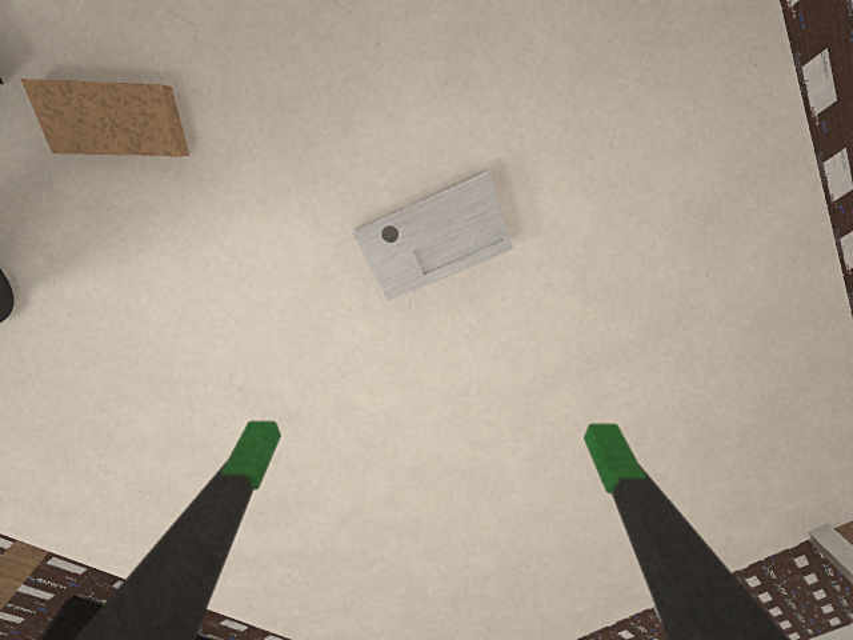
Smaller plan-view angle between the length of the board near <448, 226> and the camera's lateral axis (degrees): 23 deg
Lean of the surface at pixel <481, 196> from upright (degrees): 90 deg
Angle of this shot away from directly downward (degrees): 28 deg
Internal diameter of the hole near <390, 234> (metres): 0.014 m
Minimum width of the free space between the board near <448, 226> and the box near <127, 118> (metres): 0.128 m
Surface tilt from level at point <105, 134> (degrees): 0 deg
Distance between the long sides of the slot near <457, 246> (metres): 0.023 m
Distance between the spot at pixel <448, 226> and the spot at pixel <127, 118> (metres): 0.232 m
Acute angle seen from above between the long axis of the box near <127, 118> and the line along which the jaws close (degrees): 2 deg
